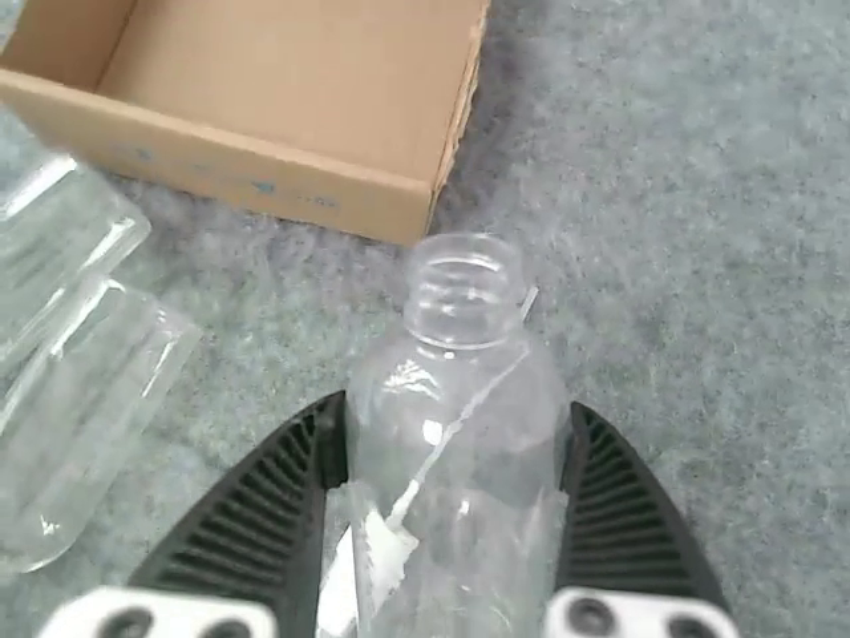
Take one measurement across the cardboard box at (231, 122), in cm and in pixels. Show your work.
Physical span ≈ 16.0 cm
Edge pixels: (27, 122), (465, 122)
Apparent span = 465 - 27 = 438 px
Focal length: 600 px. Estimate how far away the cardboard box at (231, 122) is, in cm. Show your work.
Depth = focal length × physical span / apparent span = 600 × 16.0 / 438 = 21.9 cm
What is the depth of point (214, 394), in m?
0.234
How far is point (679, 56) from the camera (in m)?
0.288
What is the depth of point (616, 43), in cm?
28.8
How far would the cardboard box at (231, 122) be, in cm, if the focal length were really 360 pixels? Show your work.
Depth = focal length × physical span / apparent span = 360 × 16.0 / 438 = 13.2 cm
